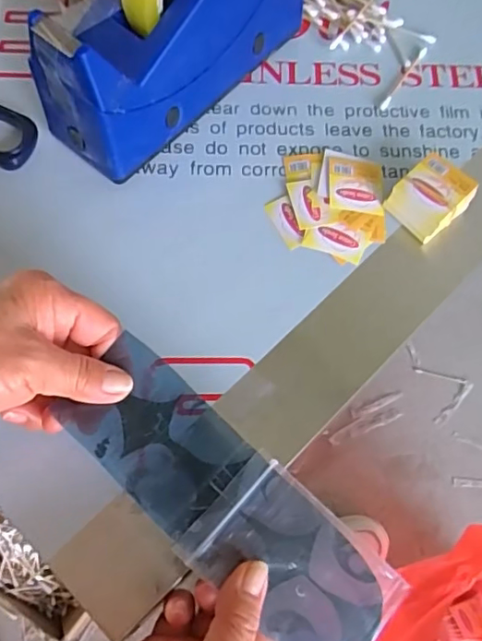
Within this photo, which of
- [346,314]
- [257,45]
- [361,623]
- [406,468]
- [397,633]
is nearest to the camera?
[361,623]

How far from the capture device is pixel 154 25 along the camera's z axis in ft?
1.128

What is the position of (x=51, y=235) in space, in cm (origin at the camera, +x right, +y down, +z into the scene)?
(-13.1, -5.9, 38.7)

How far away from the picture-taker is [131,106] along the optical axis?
349 mm

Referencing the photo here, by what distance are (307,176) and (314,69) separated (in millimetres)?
105

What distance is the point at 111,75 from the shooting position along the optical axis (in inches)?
12.87

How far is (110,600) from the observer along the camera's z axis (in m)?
0.286

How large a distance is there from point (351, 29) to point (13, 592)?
2.247 feet

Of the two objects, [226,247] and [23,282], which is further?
[226,247]

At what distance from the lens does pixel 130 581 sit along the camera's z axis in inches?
11.48

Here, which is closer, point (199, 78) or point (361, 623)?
point (361, 623)

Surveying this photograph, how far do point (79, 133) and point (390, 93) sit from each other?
232 mm

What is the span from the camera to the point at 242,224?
0.384m

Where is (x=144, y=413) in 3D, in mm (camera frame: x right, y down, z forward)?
(-51, 49, 289)

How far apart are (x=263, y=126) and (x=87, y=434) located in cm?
25.9

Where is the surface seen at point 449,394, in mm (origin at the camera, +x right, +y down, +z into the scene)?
(312, 111, 815)

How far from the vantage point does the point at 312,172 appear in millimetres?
395

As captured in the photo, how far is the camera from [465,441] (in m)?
0.787

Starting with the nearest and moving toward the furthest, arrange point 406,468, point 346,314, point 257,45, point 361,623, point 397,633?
point 361,623 → point 346,314 → point 257,45 → point 397,633 → point 406,468

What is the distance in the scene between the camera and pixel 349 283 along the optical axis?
36.5cm

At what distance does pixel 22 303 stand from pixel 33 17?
0.566 ft

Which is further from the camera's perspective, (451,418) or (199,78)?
(451,418)

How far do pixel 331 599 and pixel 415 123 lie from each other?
0.336 metres
